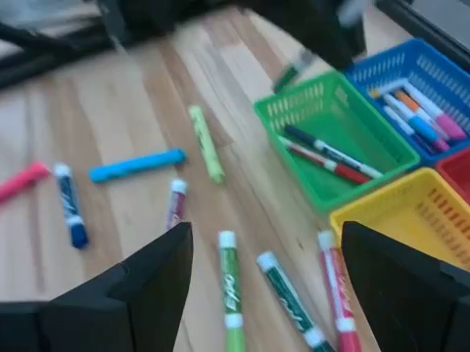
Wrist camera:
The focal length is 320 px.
If you compare the thin green marker @ (306, 327) and the thicker light-green marker @ (209, 152), the one nearest the gripper jaws is the thin green marker.
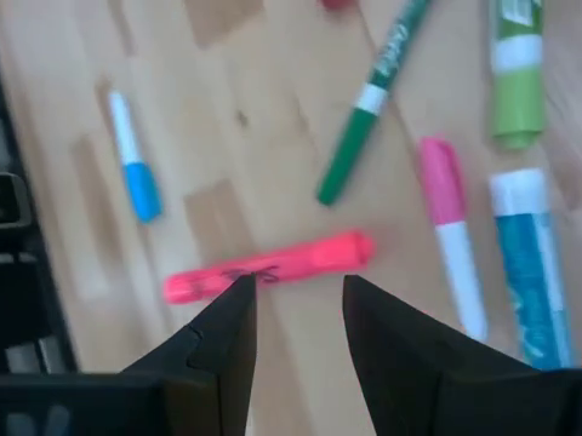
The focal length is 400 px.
If you compare the pink-capped marker @ (439, 165) and the yellow-green marker @ (520, 96), the one nearest the gripper jaws is the pink-capped marker.
